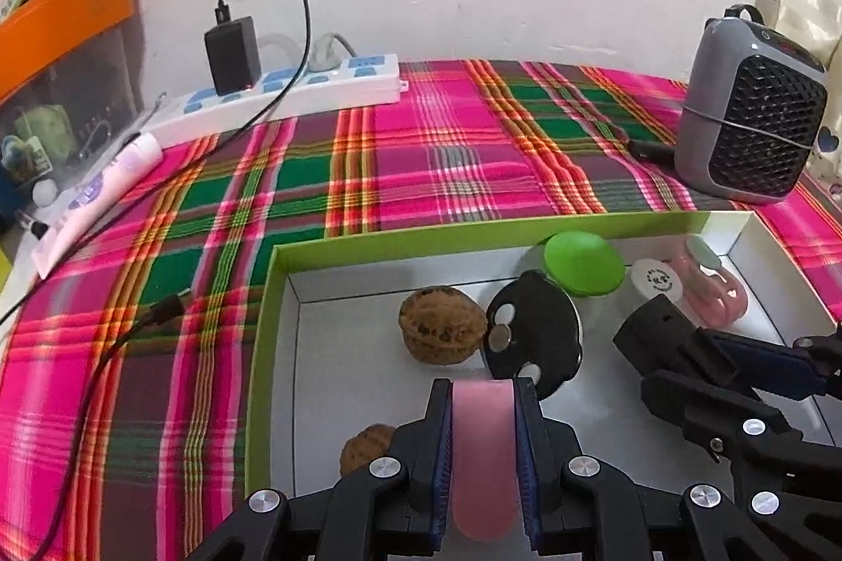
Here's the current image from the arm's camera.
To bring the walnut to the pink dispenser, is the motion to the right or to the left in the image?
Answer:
right
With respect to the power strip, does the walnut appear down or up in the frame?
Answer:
down
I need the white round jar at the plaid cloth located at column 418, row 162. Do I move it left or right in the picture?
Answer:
left
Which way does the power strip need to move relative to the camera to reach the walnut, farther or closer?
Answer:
closer
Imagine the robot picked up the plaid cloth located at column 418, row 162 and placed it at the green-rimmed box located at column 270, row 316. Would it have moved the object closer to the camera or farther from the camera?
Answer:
closer
